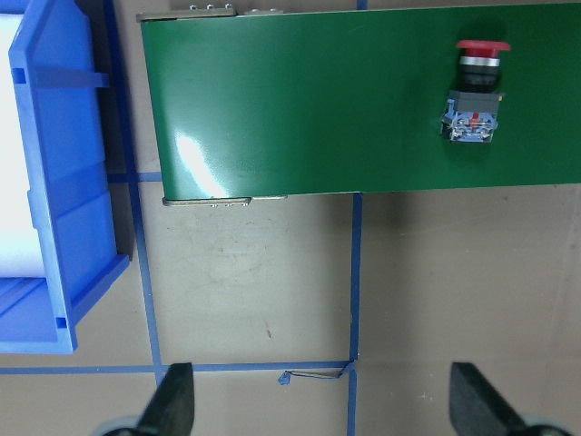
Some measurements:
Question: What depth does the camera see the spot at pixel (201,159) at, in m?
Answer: 0.37 m

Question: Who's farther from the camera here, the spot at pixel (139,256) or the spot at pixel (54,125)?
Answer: the spot at pixel (139,256)

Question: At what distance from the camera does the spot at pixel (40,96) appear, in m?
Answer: 0.31 m

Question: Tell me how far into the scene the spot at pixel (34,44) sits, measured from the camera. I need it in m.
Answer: 0.29 m

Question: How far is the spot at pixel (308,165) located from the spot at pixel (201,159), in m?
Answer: 0.10 m

